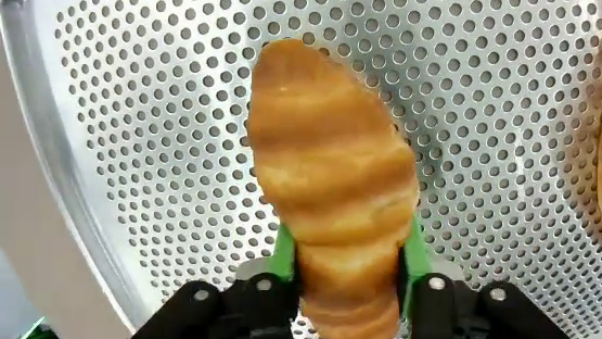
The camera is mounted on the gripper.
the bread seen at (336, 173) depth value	11.3 centimetres.
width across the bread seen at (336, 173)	4.5 centimetres.
